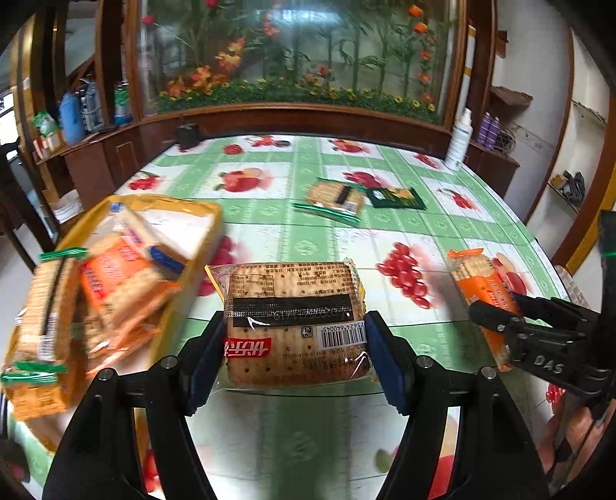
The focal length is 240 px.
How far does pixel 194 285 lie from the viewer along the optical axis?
19.1 cm

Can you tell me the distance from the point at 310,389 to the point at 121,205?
9.90 inches

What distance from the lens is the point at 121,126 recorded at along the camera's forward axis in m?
0.938

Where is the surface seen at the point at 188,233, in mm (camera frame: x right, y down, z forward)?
(-126, -22, 258)

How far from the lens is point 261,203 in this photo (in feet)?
1.030

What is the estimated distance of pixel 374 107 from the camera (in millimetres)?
1030

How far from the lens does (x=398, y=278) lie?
0.227 meters

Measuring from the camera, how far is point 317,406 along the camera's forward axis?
0.460 feet

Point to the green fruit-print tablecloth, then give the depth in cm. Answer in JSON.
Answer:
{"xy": [308, 246], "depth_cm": 25.6}

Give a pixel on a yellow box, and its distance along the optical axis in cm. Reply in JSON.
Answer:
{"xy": [185, 210], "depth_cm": 25.4}

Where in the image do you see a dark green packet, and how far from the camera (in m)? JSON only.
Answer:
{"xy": [397, 198], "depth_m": 0.330}

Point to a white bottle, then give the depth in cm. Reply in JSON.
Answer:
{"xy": [458, 142], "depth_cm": 43.6}

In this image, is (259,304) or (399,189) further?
(399,189)

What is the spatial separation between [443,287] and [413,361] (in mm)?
186

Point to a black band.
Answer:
[293, 304]

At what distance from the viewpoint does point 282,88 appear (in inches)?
39.14

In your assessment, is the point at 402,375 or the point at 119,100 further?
the point at 119,100

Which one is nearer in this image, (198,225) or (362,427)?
(362,427)

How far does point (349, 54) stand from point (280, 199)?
112.1cm

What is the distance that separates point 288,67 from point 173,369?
4.235ft

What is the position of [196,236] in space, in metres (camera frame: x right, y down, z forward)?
(-0.114, -0.018, 0.254)

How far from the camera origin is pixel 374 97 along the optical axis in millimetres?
1014
